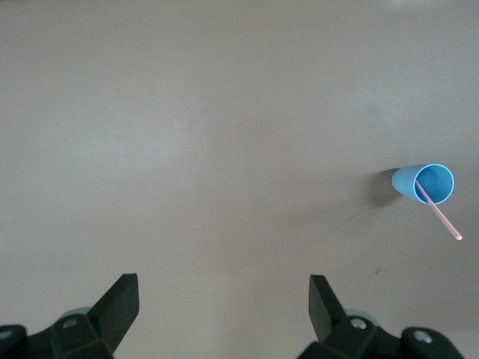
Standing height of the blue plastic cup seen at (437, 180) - 10.6 cm
